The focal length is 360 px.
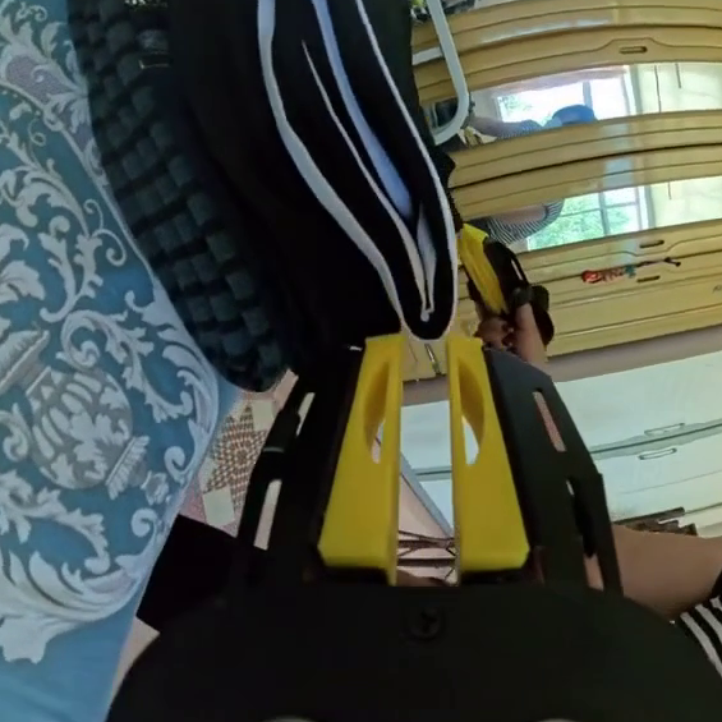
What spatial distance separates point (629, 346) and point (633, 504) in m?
1.448

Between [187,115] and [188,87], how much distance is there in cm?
2.0

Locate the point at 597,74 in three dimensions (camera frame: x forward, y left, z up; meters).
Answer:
(0.819, -0.772, 1.011)

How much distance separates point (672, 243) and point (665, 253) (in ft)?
0.191

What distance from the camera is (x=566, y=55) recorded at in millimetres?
781

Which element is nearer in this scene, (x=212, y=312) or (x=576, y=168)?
(x=212, y=312)

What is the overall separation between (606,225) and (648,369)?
0.816m

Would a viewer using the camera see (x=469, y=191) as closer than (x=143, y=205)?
No

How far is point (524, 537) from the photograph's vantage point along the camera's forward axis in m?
0.062

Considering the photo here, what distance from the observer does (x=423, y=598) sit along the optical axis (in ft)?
0.166

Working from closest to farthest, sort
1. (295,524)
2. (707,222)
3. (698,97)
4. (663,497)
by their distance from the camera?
(295,524)
(698,97)
(707,222)
(663,497)

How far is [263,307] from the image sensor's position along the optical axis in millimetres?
272

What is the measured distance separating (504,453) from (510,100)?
1.419 meters

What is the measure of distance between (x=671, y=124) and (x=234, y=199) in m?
1.507

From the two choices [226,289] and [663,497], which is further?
[663,497]

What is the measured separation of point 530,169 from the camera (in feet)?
3.670

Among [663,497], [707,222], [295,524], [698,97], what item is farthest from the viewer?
[663,497]

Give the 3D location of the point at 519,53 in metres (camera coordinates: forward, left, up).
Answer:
(0.833, -0.469, 1.016)

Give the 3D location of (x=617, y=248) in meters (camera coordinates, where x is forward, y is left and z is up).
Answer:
(1.206, -1.062, 0.480)

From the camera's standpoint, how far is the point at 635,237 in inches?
45.18

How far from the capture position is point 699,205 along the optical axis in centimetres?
94.3

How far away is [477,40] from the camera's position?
0.844 meters

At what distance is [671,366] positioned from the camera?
137.8cm
